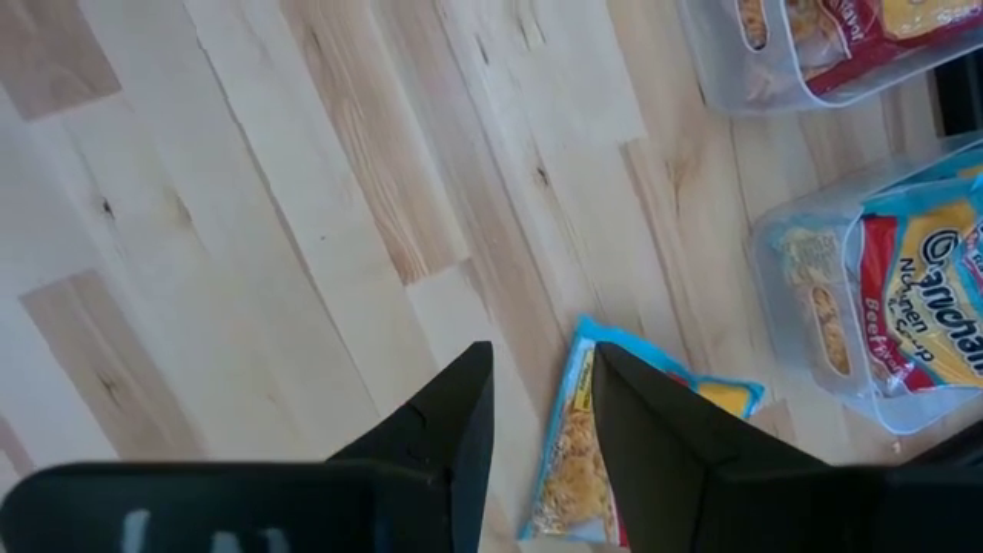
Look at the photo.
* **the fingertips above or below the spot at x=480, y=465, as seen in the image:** above
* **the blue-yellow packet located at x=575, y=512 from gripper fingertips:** 241 mm
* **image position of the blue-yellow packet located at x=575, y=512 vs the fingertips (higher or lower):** lower
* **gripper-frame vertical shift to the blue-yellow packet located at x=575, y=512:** down: 189 mm
